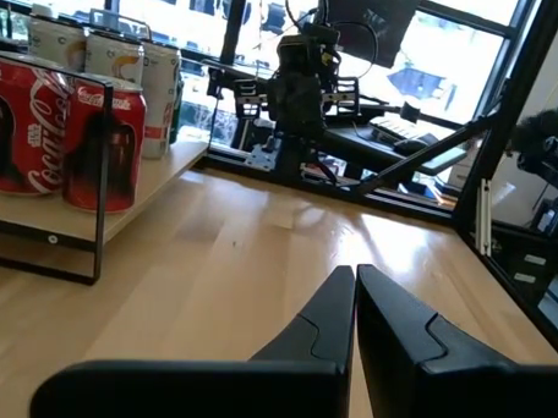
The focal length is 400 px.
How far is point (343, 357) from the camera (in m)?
0.060
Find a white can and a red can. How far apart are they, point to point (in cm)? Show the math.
White can: at (162, 54), depth ≈ 50.9 cm
Red can: at (86, 135), depth ≈ 34.1 cm
Offset across the image ≈ 13.7 cm
Depth offset = 50.9 − 34.1 = 16.8 cm
Distance = √(offset across the image² + depth offset²) = √(13.7² + 16.8²) = 21.7 cm
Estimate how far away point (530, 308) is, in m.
0.536
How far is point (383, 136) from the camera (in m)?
1.150
